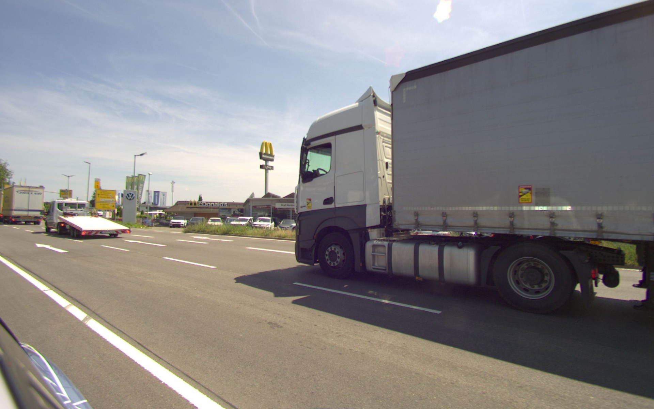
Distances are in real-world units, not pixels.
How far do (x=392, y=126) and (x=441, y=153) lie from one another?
2268mm

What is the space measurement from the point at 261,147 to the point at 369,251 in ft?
167

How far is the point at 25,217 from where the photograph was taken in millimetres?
35956

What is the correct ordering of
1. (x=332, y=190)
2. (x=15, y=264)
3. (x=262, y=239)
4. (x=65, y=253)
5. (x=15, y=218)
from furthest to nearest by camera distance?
1. (x=15, y=218)
2. (x=262, y=239)
3. (x=65, y=253)
4. (x=15, y=264)
5. (x=332, y=190)

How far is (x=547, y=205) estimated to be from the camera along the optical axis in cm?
472

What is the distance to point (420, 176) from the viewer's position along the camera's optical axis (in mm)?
6006

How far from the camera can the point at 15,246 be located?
1402 centimetres

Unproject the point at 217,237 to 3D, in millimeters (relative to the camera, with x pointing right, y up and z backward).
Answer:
(-6122, -1943, -19878)

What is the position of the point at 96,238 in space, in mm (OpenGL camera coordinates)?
(-12646, -1894, -19075)

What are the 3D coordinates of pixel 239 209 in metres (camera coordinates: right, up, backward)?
(-12.56, -0.86, -52.00)

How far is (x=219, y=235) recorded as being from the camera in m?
21.5

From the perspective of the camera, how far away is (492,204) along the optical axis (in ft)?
17.1

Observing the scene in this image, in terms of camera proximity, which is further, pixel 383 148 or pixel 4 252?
pixel 4 252

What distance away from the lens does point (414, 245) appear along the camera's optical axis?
606cm

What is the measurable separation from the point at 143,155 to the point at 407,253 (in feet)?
138

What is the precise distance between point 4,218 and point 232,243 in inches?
1561

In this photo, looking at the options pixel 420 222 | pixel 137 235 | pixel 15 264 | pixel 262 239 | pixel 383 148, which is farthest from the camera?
pixel 137 235

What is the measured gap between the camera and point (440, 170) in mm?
8053

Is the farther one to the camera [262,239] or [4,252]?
[262,239]

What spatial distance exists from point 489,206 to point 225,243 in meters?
13.1

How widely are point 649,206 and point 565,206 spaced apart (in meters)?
0.81

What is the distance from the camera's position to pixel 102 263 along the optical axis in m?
9.28

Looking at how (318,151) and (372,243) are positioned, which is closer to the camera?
(372,243)
